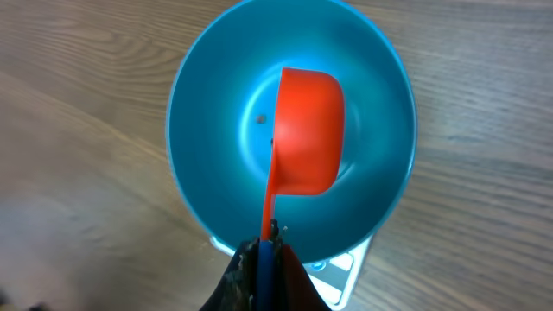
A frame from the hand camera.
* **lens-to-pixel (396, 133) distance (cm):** 18
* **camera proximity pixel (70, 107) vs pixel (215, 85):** pixel (215, 85)
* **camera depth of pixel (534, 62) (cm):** 20
